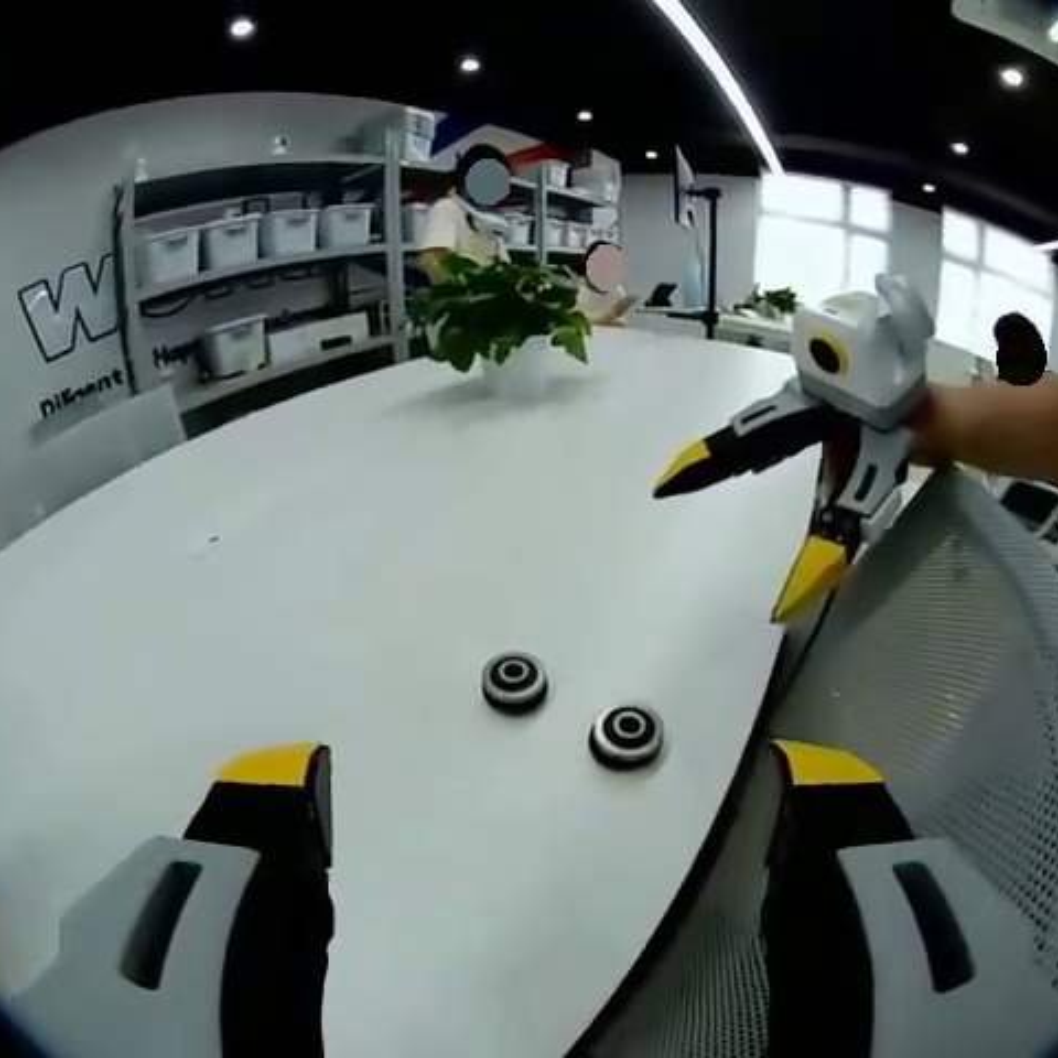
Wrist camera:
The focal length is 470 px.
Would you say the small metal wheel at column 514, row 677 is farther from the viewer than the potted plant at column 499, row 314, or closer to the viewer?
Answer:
closer
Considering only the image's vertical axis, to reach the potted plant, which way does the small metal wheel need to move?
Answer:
up
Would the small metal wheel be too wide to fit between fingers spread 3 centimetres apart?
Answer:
yes
